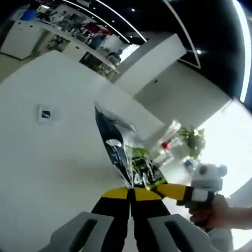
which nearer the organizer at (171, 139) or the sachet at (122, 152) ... sachet
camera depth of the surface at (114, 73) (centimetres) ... 255.3
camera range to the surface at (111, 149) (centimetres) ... 11.9
